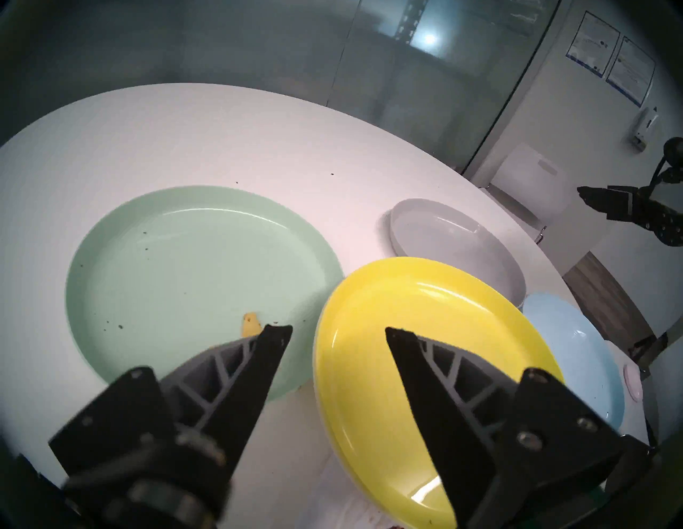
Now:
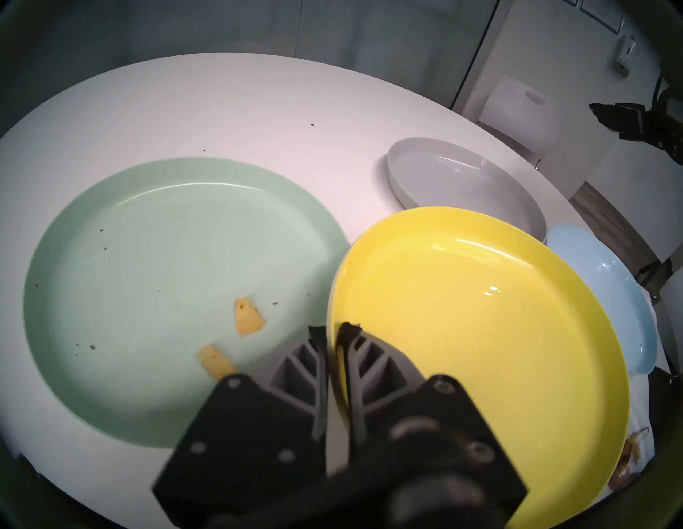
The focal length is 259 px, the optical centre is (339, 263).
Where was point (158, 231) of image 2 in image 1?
[189, 245]
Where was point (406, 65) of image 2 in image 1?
[429, 124]
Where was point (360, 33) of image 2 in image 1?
[389, 90]
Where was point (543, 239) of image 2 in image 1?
[520, 303]
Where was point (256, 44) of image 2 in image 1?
[294, 87]
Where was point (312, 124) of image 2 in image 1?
[332, 173]
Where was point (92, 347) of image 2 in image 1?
[120, 326]
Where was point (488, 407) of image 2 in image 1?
hidden
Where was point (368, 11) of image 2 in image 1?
[400, 70]
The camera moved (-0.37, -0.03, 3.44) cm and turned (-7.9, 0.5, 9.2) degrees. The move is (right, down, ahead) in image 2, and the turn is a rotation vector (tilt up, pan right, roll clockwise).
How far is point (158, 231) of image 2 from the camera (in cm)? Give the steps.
Same point in image 1: (189, 245)
Lens distortion: too large to triangulate
Depth by eye ~ 16.5 cm
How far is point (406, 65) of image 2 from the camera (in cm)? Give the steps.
Same point in image 1: (429, 124)
Lens distortion: too large to triangulate
Depth by eye ~ 103.5 cm
